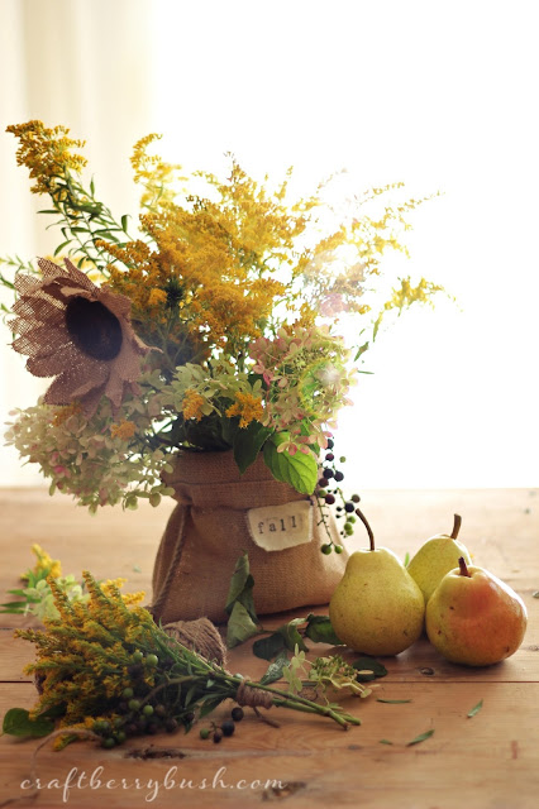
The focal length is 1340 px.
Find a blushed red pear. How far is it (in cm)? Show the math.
Location: (475, 617)
Opposite edges: (440, 583), (513, 652)
Apparent size = √((513 − 440)² + (652 − 583)²) = 100 px
Physical size ≈ 7.4 cm
Depth = focal length × physical size / apparent size = 1340 × 7.4 / 100 = 99.2 cm
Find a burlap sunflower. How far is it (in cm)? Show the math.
Location: (76, 336)
Opposite edges: (19, 273), (120, 403)
Apparent size = √((120 − 19)² + (403 − 273)²) = 165 px
Physical size ≈ 12.7 cm
Depth = focal length × physical size / apparent size = 1340 × 12.7 / 165 = 103.1 cm
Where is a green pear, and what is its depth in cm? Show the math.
Location: (377, 602)
Opposite edges: (358, 510), (384, 654)
Apparent size = √((384 − 358)² + (654 − 510)²) = 146 px
Physical size ≈ 11.2 cm
Depth = focal length × physical size / apparent size = 1340 × 11.2 / 146 = 102.8 cm
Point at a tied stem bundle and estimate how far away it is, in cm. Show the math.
Location: (133, 673)
Opposite edges: (17, 632), (358, 723)
Apparent size = √((358 − 17)² + (723 − 632)²) = 353 px
Physical size ≈ 24.5 cm
Depth = focal length × physical size / apparent size = 1340 × 24.5 / 353 = 93.0 cm
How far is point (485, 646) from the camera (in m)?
0.991
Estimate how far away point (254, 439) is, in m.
1.045
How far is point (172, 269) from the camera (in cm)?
104.2
